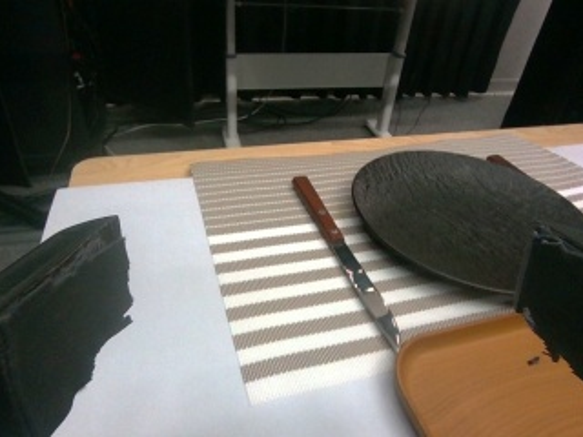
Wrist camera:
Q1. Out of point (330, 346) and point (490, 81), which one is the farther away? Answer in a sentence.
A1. Of point (330, 346) and point (490, 81), the one sitting further away is point (490, 81).

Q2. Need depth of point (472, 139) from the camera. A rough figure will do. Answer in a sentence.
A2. Point (472, 139) is at a depth of 54 cm.

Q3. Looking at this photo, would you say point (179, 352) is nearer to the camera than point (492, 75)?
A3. Yes

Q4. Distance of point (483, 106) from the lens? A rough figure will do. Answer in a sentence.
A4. The estimated depth of point (483, 106) from the camera is 243 cm.

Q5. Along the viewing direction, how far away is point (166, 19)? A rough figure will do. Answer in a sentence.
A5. Seen from the camera, point (166, 19) lies at a depth of 144 cm.

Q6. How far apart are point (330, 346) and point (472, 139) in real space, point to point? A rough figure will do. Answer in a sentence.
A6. The actual distance between point (330, 346) and point (472, 139) is close to 41 cm.

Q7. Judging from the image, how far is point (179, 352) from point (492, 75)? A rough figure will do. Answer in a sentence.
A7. A string stretched from point (179, 352) to point (492, 75) would measure 284 cm.

